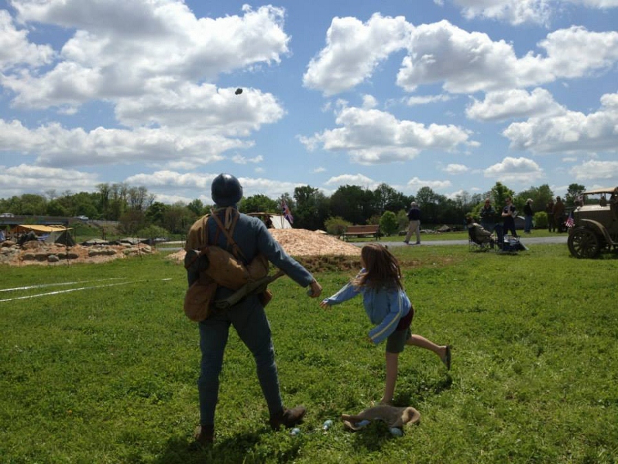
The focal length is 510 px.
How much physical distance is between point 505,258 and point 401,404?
970 centimetres

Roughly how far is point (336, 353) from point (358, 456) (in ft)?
8.04

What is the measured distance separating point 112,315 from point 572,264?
9403mm

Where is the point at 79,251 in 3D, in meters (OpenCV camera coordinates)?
(-11.17, 0.97, 25.09)

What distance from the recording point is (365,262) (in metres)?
4.41

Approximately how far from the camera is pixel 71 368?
19.9 feet

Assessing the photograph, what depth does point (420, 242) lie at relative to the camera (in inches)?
895

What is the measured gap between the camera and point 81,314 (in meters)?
9.17

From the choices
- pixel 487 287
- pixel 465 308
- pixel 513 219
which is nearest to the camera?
pixel 465 308

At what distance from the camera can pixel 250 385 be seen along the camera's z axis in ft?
17.3

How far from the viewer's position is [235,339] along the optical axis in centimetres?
695

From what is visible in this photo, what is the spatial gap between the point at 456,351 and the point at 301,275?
114 inches

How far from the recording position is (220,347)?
3.99 m

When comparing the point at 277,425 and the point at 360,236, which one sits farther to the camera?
the point at 360,236

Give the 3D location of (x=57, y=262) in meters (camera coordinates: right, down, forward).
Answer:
(-11.26, 1.35, 23.03)

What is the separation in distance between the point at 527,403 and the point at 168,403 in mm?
3324

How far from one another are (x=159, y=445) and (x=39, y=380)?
2374mm

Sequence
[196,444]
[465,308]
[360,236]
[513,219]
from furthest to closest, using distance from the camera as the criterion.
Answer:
[360,236], [513,219], [465,308], [196,444]

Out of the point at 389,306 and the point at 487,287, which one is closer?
the point at 389,306

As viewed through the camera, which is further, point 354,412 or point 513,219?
point 513,219

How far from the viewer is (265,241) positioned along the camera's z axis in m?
4.05

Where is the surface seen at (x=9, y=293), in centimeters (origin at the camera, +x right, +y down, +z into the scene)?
(-787, 160, 1352)

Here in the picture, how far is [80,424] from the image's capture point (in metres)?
4.62
